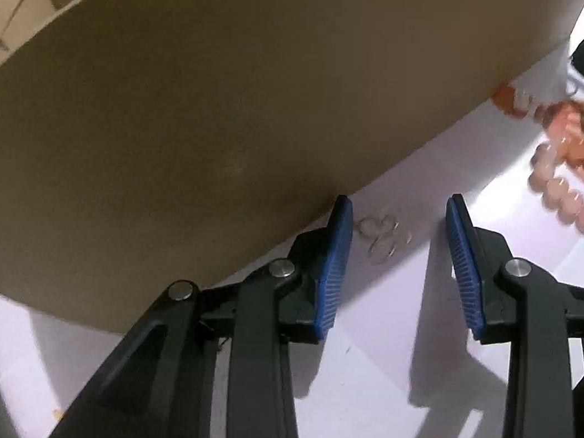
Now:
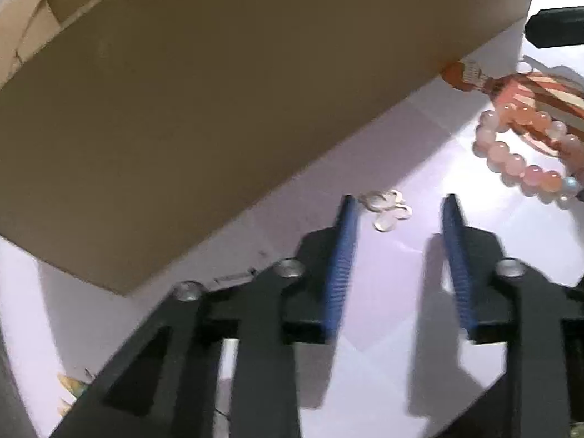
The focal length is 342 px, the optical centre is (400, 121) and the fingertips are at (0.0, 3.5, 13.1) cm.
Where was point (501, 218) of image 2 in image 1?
[559, 257]
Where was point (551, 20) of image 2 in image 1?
out of view
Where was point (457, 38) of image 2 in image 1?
[504, 60]
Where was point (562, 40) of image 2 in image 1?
out of view
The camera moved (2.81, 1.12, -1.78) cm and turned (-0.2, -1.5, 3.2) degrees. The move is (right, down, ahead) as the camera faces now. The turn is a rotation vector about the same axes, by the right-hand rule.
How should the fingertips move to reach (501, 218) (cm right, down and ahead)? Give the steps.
Same point in image 1: (559, 257)
Lens distortion: too large to triangulate
Estimated depth ~ 13.9 cm
Right of the camera ~ 4.3 cm
Down from the camera ~ 4.2 cm
Offset = (right, down, depth) - fingertips = (4.3, 4.2, 13.9) - (0.0, 3.5, 13.1) = (4.3, 0.7, 0.8) cm
If I closed now, would that point be between the fingertips? maybe
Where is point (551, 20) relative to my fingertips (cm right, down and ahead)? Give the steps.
Same point in image 1: out of view, so can't triangulate
Estimated depth ~ 16.1 cm
Right of the camera ~ 7.9 cm
Down from the camera ~ -5.3 cm
Offset = (right, down, depth) - fingertips = (7.9, -5.3, 16.1) - (0.0, 3.5, 13.1) = (7.9, -8.8, 3.0) cm
If I closed now, would that point be between the fingertips? no
